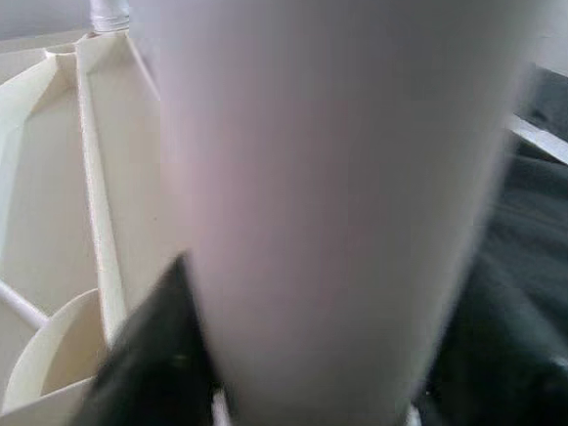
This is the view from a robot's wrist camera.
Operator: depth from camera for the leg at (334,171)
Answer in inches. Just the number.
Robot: 2.1
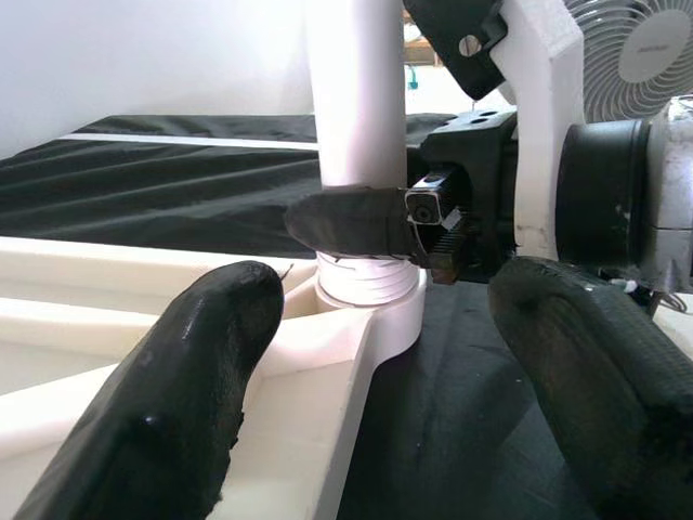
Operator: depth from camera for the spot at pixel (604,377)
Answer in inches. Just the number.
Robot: 2.4
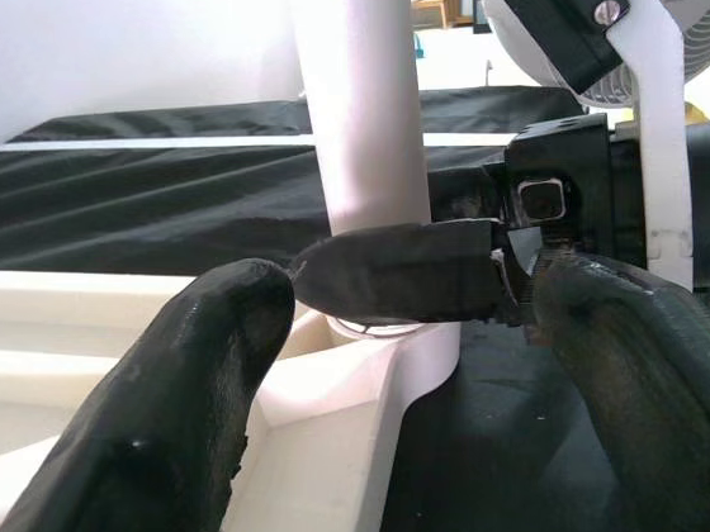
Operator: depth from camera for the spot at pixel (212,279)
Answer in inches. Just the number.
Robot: 3.3
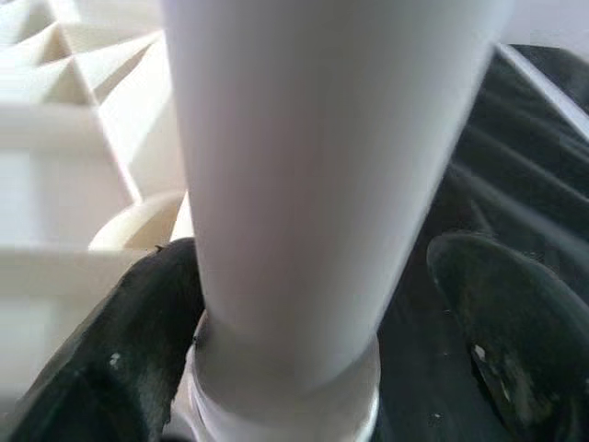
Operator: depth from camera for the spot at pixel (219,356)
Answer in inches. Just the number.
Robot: 3.0
